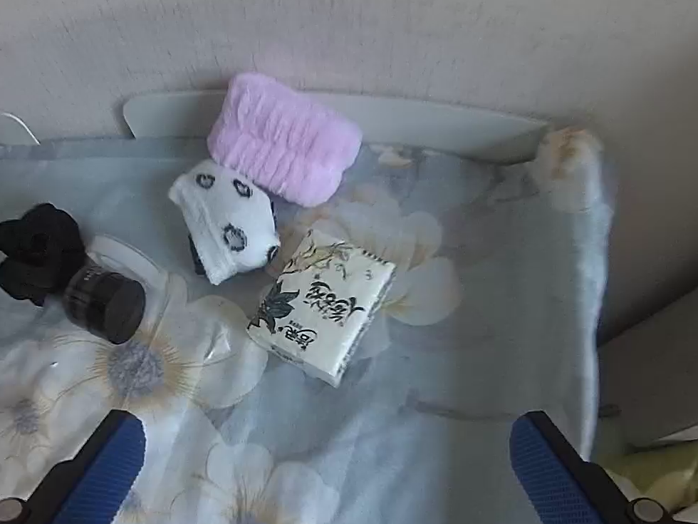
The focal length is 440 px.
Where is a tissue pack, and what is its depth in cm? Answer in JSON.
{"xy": [324, 311], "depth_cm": 18.3}
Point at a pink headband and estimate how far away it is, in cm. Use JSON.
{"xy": [285, 147], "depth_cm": 19.7}
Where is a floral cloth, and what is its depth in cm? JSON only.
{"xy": [253, 517], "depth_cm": 16.7}
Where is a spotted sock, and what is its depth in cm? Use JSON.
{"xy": [228, 225], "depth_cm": 19.6}
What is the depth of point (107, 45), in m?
0.187
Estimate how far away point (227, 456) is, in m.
0.179
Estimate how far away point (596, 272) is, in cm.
17.5
